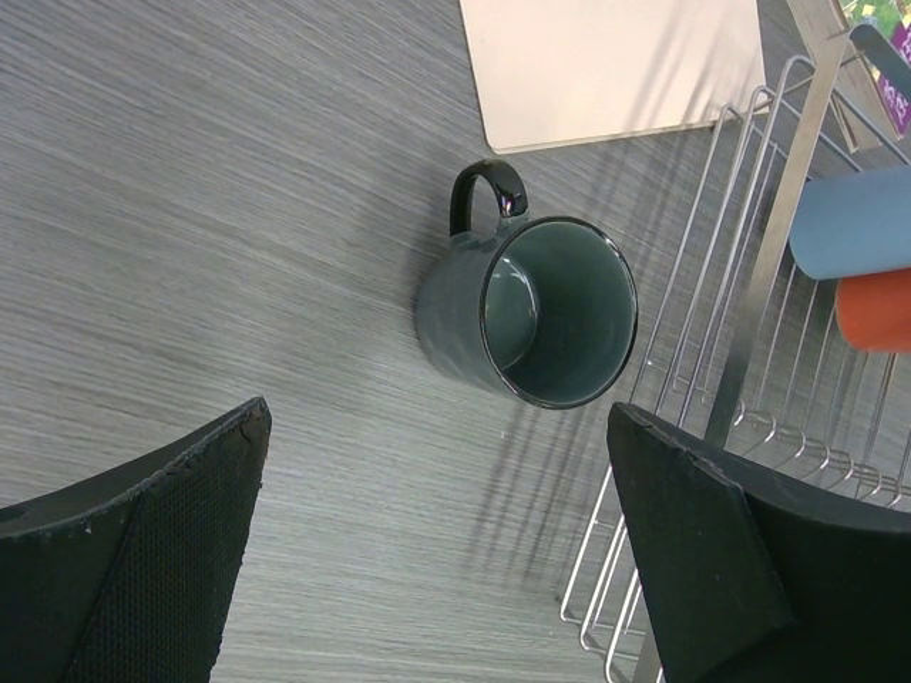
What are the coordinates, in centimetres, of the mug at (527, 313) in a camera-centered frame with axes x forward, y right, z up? 34.3, 4.3, 1.9
